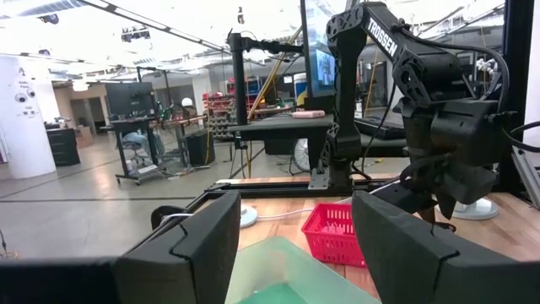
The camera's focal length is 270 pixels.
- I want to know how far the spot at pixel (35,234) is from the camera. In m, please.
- Approx. 2.56 metres.
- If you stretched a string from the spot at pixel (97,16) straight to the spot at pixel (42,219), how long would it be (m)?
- Approx. 3.39 metres.
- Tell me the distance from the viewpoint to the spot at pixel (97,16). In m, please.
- Approx. 4.48 metres.
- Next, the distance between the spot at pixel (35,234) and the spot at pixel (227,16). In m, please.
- Approx. 3.91 metres.
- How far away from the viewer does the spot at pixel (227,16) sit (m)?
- Approx. 4.51 metres.
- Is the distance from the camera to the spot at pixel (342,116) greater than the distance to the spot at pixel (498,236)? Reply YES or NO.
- YES.
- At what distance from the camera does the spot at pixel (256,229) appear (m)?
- Approx. 0.57 metres.
